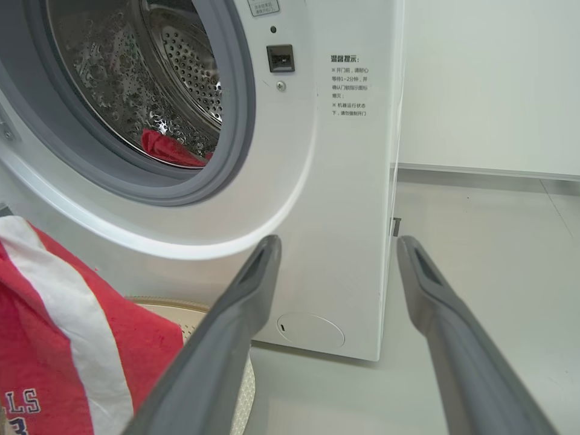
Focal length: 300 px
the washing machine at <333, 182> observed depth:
10.6 inches
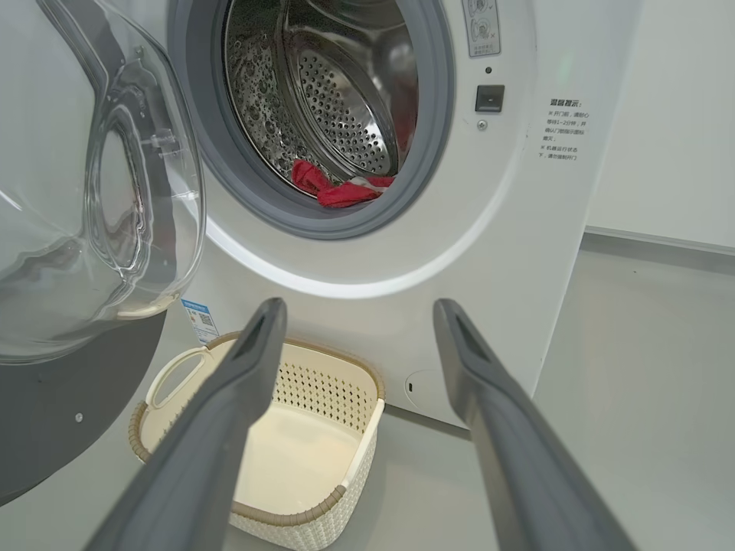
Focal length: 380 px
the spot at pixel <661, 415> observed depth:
22.4 inches
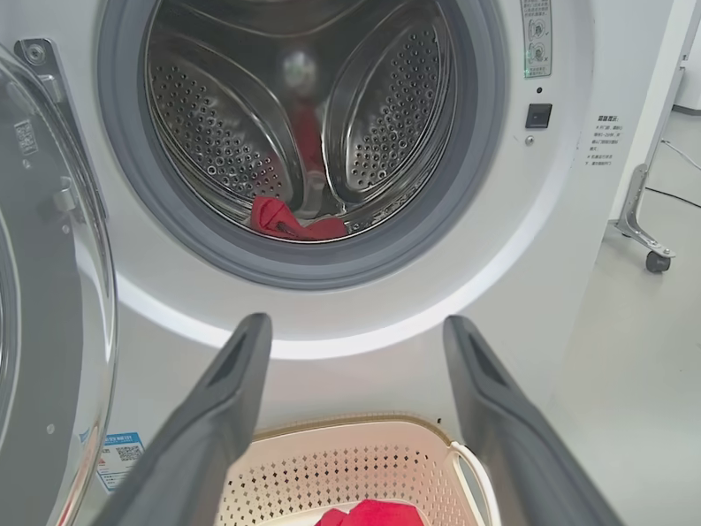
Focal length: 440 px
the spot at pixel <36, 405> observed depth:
10.0 inches
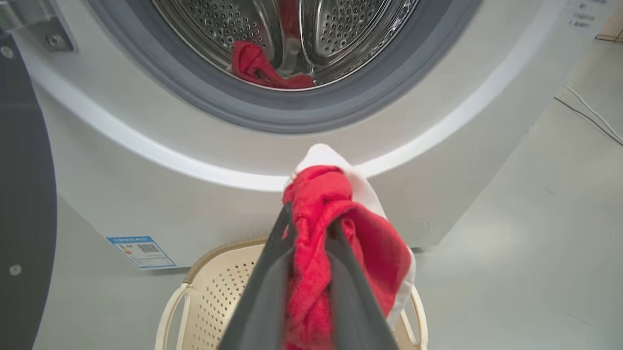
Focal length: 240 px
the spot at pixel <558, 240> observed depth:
20.1 inches
